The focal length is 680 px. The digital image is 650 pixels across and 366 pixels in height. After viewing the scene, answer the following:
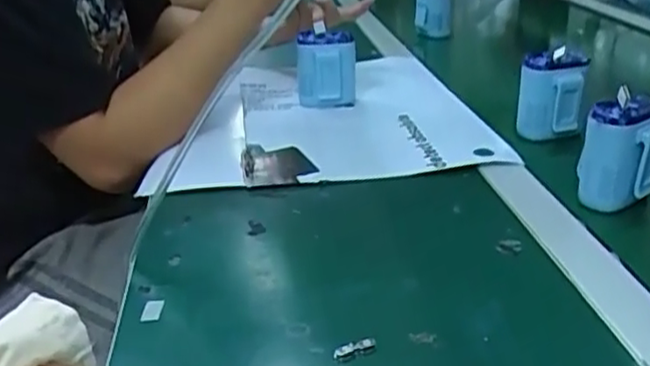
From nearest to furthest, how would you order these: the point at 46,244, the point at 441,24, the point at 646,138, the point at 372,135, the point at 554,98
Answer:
the point at 646,138 → the point at 554,98 → the point at 46,244 → the point at 372,135 → the point at 441,24

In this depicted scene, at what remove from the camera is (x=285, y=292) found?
0.47 metres

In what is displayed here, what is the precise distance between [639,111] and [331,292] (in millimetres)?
271

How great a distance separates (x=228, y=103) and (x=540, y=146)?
358 mm

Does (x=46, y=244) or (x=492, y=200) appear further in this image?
(x=46, y=244)

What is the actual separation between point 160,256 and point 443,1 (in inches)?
28.72

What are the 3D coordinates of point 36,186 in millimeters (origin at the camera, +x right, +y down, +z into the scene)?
(-320, 4, 748)

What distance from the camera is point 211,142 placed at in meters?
0.72

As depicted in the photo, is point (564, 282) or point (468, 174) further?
point (468, 174)

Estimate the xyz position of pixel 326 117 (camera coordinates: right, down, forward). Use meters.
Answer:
(0.002, -0.076, 0.790)

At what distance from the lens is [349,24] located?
31.79 inches

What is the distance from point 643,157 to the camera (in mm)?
511

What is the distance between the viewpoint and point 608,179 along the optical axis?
1.722 feet

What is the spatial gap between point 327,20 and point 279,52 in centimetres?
8.4

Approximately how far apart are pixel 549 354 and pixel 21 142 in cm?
55.3

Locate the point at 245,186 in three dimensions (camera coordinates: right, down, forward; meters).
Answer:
(-0.072, 0.003, 0.613)

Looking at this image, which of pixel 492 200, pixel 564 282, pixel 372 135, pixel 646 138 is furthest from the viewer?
pixel 372 135

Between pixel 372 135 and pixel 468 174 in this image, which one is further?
pixel 372 135

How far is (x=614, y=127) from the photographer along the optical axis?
1.652 feet

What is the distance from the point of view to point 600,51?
120.8cm

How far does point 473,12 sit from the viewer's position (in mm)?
1855

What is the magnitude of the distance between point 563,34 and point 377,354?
1222 mm

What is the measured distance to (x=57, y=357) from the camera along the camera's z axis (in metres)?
0.29
